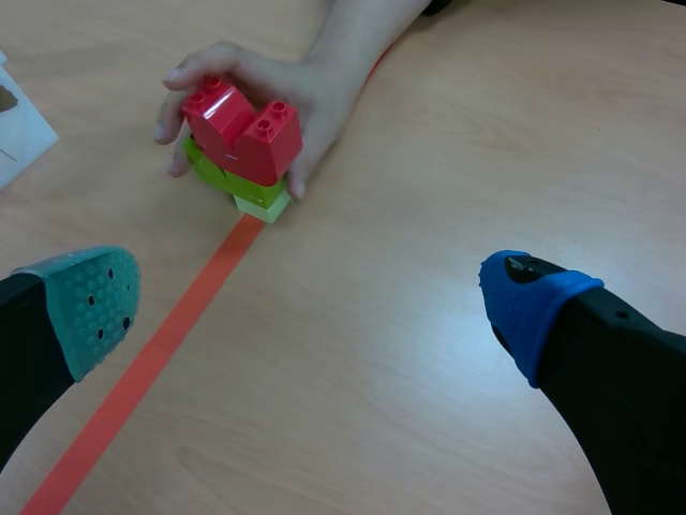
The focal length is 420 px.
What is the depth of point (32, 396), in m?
0.079
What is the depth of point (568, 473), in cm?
24.7
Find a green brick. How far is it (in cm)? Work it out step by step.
Pixel: (263, 195)
Opposite edges: (188, 156), (278, 196)
Size in the image = sqrt((278 - 188)**2 + (196 - 156)**2) = 98 px
Physical size ~ 7.1 cm
Distance = focal length * physical size / size in the image = 420 * 7.1 / 98 = 30.4 cm
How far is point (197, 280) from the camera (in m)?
0.308
